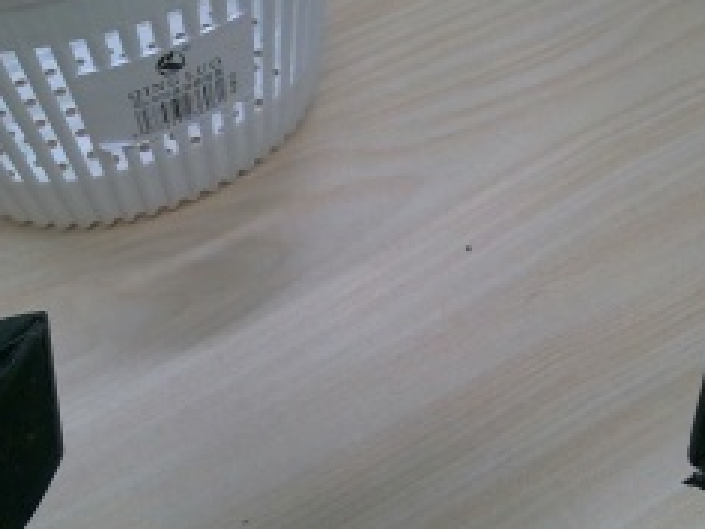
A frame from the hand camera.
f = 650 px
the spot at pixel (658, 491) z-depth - 7.5 in
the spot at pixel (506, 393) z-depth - 8.0 in
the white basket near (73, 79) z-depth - 6.3 in
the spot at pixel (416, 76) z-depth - 10.6 in
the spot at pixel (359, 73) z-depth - 10.6 in
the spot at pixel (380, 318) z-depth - 8.3 in
